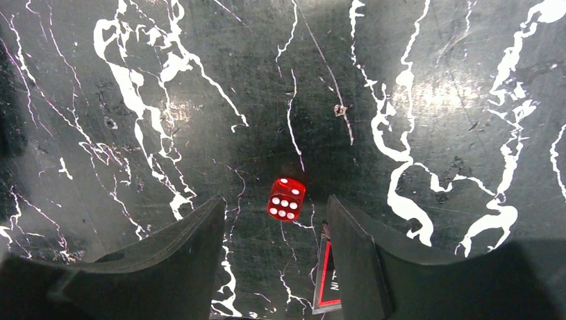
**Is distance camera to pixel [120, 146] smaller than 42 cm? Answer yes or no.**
Yes.

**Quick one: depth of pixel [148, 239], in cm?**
9.1 cm or so.

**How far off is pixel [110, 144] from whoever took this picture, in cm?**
Depth: 18.3 cm.

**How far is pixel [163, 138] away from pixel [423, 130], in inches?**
Approximately 5.5 in.

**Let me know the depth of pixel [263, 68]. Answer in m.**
0.146 m from the camera.

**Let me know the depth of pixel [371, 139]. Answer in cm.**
Looks like 15.1 cm.

